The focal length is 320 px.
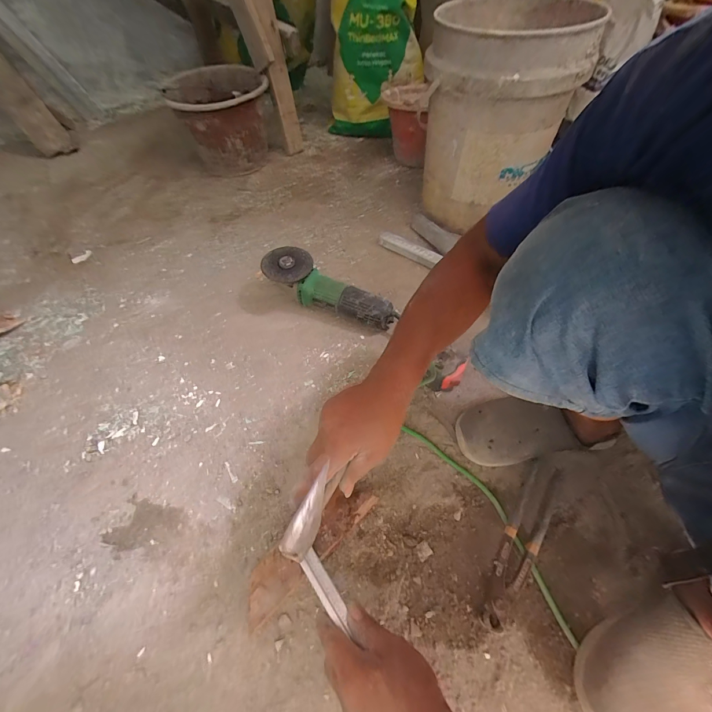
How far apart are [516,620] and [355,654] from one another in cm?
22.2

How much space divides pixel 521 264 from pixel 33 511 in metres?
0.66

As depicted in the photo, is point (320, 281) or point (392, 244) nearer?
point (320, 281)

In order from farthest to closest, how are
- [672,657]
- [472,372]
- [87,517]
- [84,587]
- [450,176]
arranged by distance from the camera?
[450,176] → [472,372] → [87,517] → [84,587] → [672,657]

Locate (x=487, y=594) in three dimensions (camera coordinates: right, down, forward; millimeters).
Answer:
(160, 291, 397)

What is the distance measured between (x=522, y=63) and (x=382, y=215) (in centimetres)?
40.3

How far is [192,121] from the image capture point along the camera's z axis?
0.81m

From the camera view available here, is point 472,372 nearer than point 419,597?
No

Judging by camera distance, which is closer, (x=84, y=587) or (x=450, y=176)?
(x=84, y=587)

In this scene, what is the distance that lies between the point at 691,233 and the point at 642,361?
7.9cm

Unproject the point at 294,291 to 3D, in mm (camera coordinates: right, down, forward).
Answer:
(-127, -133, 668)

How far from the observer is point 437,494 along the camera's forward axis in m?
0.46

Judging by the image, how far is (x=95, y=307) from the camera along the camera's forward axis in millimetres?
659

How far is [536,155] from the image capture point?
2.166 ft

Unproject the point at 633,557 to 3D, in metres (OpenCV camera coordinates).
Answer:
(0.363, 0.264, 0.424)

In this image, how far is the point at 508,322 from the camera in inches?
9.81

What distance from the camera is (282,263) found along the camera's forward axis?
2.033 ft

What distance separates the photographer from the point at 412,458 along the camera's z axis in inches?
19.32

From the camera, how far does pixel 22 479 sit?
46.6 cm

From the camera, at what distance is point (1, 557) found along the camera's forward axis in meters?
0.41

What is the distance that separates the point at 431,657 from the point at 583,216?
1.522ft

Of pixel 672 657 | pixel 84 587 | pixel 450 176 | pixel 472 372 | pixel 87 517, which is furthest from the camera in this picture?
pixel 450 176

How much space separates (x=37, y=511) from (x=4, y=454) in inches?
4.81
